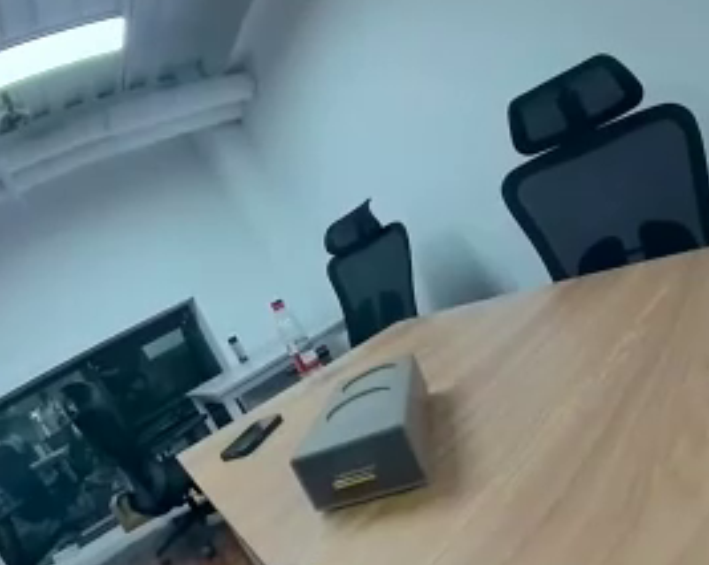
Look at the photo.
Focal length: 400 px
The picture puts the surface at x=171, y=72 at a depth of 2.84 meters.
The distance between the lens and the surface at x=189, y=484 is 1.83 meters.
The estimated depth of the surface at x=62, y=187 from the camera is 2.55 meters.
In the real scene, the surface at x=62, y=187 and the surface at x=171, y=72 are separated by 1.20 meters, point to point.
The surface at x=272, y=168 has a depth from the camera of 2.92 meters.
